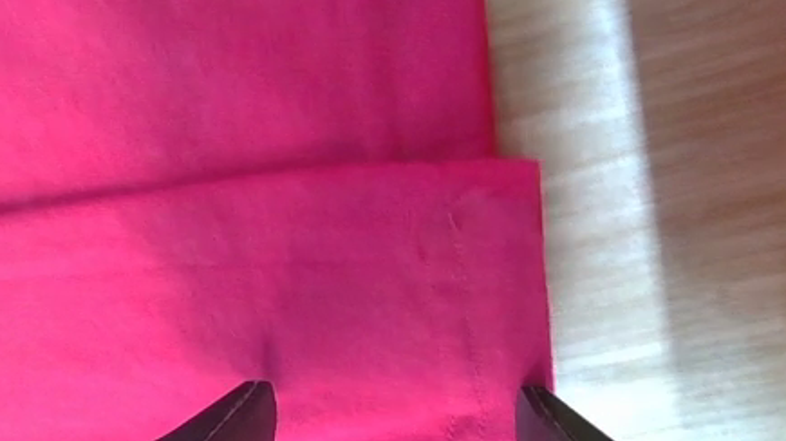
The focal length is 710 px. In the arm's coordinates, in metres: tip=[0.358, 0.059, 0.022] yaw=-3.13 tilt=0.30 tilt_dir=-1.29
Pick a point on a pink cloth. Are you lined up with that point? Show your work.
Pink cloth: at (9, 351)
Going straight down, the gripper lands at: (393, 379)
Gap right in the image ≈ -0.085 m
Gap up in the image ≈ 0.004 m
Image right, in the arm's axes = (cos(yaw), sin(yaw)) = (cos(-3.13), sin(-3.13)) = (-1.000, -0.012)
Image up, in the arm's axes = (-sin(yaw), cos(yaw)) = (0.012, -1.000)
Move = gap right · image right + gap up · image up = -0.085 · (-1.000, -0.012) + 0.004 · (0.012, -1.000) = (0.085, -0.003) m
New position = tip + move = (0.358, 0.059) + (0.085, -0.003) = (0.443, 0.056) m
Length of the move = √(0.085² + (-0.003)²) = 0.085 m
Lined up (within 0.02 m)? 0.085 ≥ 0.02, so no
